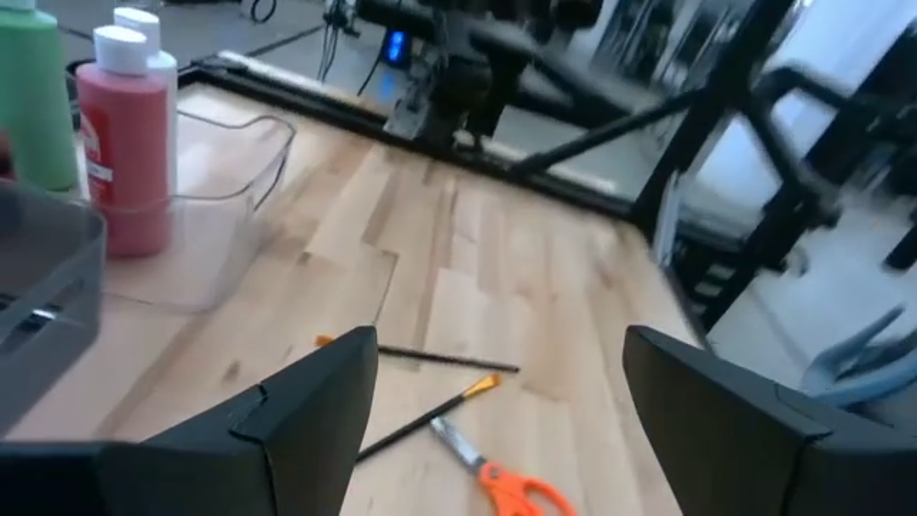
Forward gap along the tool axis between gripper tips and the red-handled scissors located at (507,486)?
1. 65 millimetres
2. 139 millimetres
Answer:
2
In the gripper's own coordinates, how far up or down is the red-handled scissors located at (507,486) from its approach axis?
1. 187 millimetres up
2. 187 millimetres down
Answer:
2
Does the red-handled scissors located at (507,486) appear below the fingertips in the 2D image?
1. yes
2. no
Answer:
1
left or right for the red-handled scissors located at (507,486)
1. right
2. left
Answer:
1
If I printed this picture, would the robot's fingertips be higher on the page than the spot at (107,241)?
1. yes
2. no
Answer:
2
